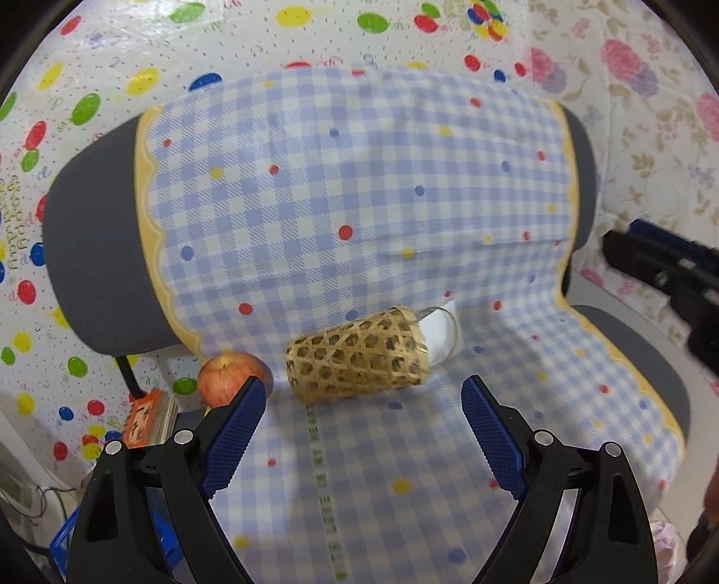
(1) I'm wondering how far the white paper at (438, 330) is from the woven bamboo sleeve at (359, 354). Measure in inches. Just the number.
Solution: 4.3
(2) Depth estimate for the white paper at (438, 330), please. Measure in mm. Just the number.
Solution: 317
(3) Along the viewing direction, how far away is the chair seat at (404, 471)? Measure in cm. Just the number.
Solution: 21.1
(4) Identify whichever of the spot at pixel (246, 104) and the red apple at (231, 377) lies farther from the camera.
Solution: red apple at (231, 377)
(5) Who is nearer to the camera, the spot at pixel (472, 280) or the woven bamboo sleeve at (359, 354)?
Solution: woven bamboo sleeve at (359, 354)
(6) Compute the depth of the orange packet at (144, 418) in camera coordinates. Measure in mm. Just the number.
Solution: 242
